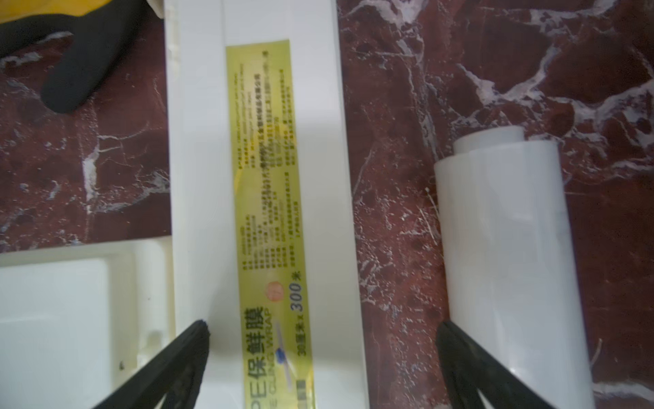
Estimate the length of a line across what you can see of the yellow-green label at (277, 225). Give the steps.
Physical size ≈ 2.8 cm
Edge pixels: (236, 228), (301, 224)
Size in pixels = √((301 - 236)² + (228 - 224)²) = 65 px
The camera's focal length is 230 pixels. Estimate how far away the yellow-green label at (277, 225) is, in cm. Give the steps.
Depth = focal length · physical size / size in pixels = 230 · 2.8 / 65 = 9.9 cm
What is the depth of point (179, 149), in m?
0.102
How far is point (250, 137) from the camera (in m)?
0.102
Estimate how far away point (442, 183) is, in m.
0.164
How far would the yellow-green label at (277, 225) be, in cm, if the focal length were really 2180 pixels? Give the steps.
Depth = focal length · physical size / size in pixels = 2180 · 2.8 / 65 = 93.9 cm
